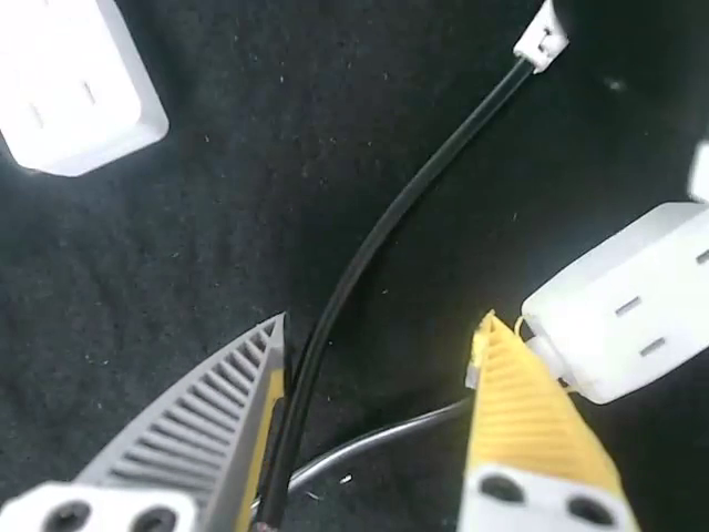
Q1. How far off is the point at (451, 461) from whoever took this picture (centimetres)?
A1. 14.3 cm.

Q2. How much distance separates the camera from the point at (407, 420) (centimetres)?
A2. 14.1 cm.

Q3. Find the distance between the point at (451, 461) and the point at (167, 261). In centimetres, please.
A3. 9.6 cm.

Q4. What distance is the point at (500, 299) from the camera at (centimetres)?
A4. 13.8 cm.

Q5. Please report the distance between the lens and the point at (512, 170). In centimetres, please.
A5. 13.4 cm.

Q6. Estimate how far the point at (623, 130) lies from the point at (407, 420) in the physical scene. In centimetres, please.
A6. 9.7 cm.

Q7. Give me the depth of the point at (167, 261). In centimetres, please.
A7. 13.6 cm.

